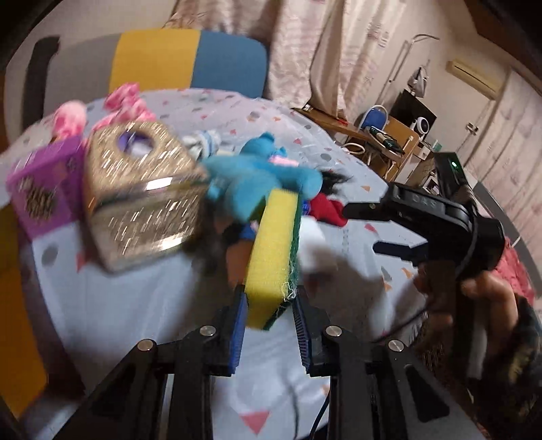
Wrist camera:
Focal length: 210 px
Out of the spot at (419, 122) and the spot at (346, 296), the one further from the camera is the spot at (419, 122).
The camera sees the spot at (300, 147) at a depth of 0.537m.
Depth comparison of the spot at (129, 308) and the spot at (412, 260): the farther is the spot at (412, 260).
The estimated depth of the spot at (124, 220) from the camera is 0.143m.
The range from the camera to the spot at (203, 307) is 0.193m.
